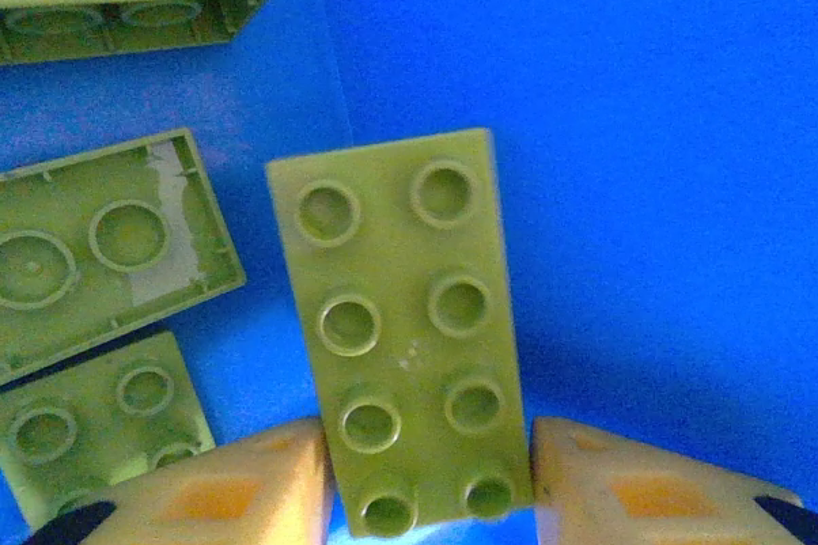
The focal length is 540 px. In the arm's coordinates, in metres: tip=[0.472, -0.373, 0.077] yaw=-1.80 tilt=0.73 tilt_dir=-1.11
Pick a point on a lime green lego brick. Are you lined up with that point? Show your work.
Lime green lego brick: at (116, 417)
Going straight down, the gripper lands at: (431, 445)
Offset right in the image ≈ -0.045 m
Offset up in the image ≈ 0.004 m
Image right, in the arm's axes = (cos(yaw), sin(yaw)) = (cos(-1.80), sin(-1.80)) = (-0.227, -0.974)
Image up, in the arm's axes = (-sin(yaw), cos(yaw)) = (0.974, -0.227)
Move = offset right × image right + offset up × image up = -0.045 × (-0.227, -0.974) + 0.004 × (0.974, -0.227) = (0.014, 0.043) m
New position = tip + move = (0.472, -0.373) + (0.014, 0.043) = (0.486, -0.330) m
Length of the move = √(0.014² + 0.043²) = 0.045 m
Lined up (within 0.02 m)? 0.045 ≥ 0.02, so no
